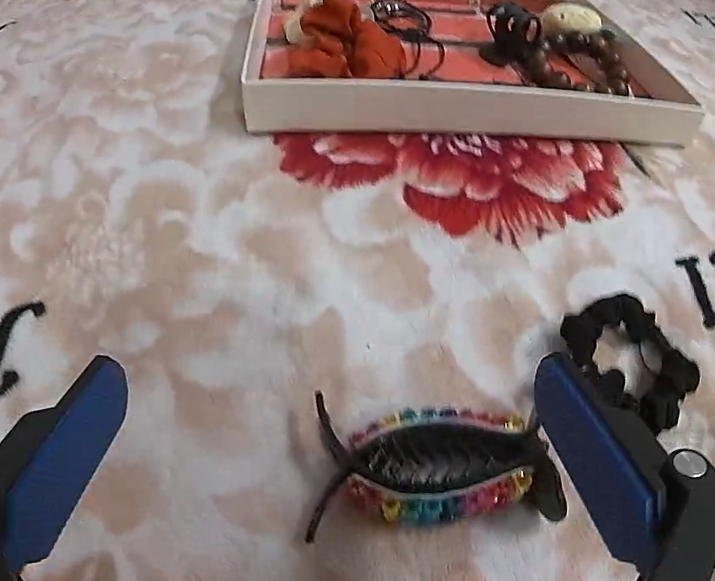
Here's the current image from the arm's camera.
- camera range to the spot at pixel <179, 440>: 16.6 cm
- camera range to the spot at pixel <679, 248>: 24.0 cm
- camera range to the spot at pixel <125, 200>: 24.2 cm
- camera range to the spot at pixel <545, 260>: 23.0 cm
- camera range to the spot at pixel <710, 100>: 34.7 cm
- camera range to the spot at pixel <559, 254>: 23.3 cm
